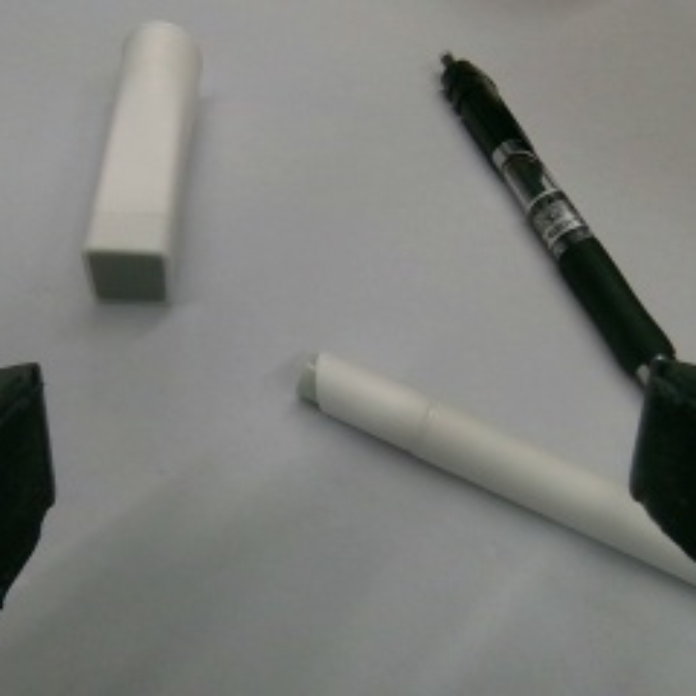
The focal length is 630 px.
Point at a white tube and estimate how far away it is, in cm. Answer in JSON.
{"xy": [358, 398], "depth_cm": 13.7}
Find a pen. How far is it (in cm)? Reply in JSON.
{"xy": [636, 340], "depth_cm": 15.6}
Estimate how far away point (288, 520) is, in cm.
13.0
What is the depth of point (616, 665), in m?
0.120
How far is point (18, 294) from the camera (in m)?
0.155
